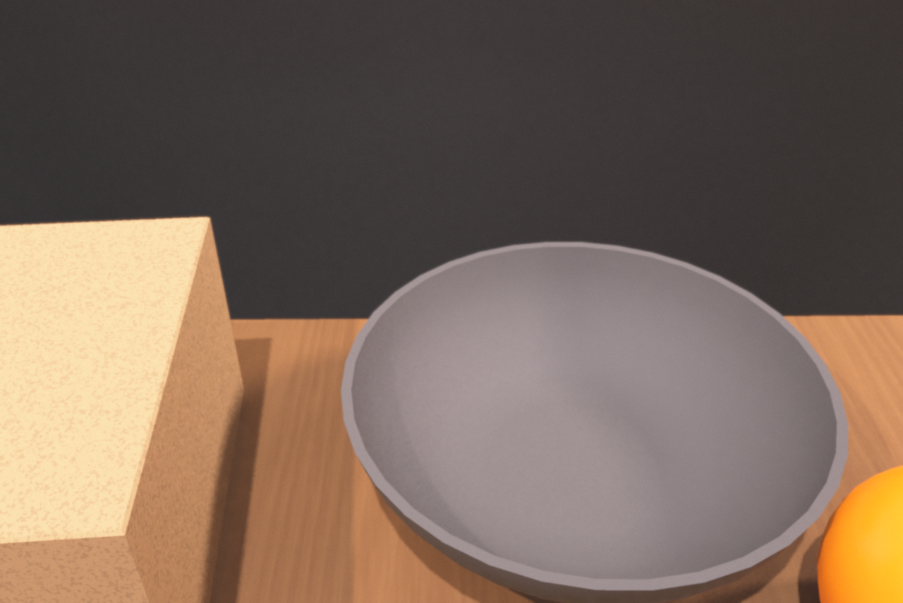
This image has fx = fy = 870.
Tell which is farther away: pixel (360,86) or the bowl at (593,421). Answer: pixel (360,86)
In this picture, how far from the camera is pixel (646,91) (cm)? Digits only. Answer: 57.3
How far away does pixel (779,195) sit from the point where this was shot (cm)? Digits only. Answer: 62.2
